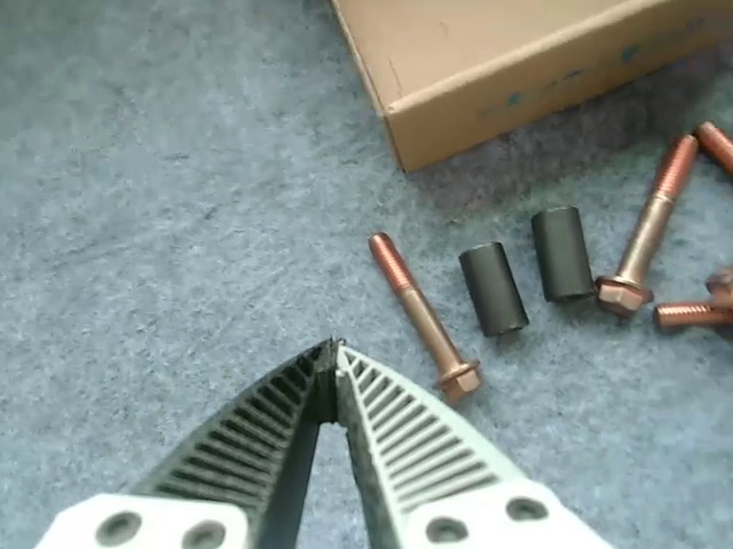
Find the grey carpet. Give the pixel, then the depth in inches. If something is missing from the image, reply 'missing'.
(149,228), 9.8 inches
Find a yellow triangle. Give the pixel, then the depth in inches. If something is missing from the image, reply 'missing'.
missing
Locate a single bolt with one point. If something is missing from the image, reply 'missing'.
(418,316)
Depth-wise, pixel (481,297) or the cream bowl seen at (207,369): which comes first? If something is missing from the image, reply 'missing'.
missing
